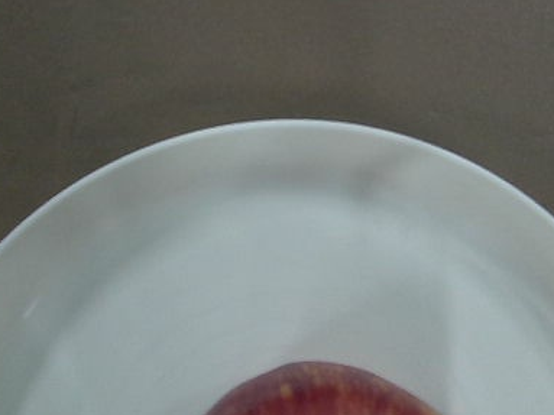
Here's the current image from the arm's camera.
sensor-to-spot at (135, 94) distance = 17.7 cm
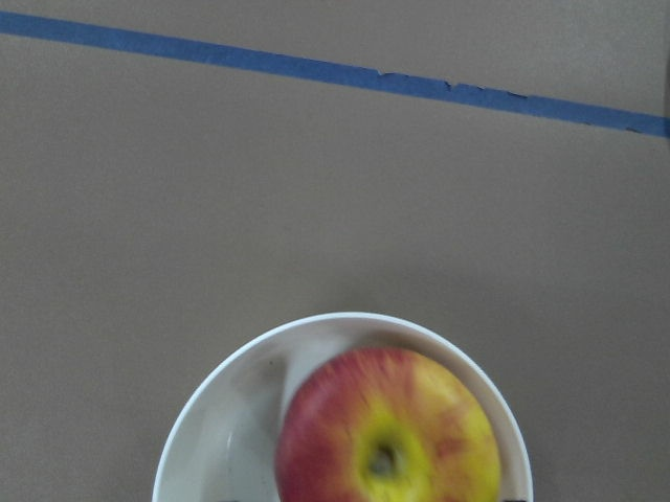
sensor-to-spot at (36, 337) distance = 19.3 cm
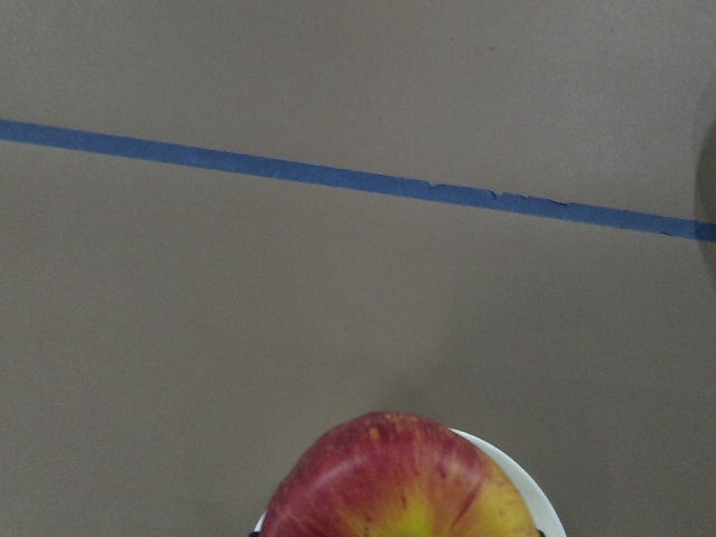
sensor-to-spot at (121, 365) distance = 23.1 cm
